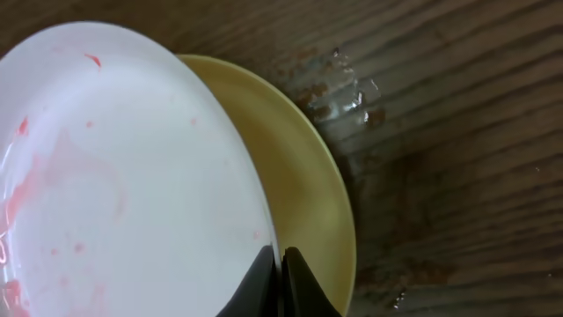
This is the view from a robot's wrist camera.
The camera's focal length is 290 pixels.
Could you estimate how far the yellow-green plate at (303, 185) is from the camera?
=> 5.5 inches
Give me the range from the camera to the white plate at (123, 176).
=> 4.8 inches
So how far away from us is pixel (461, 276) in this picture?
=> 5.1 inches
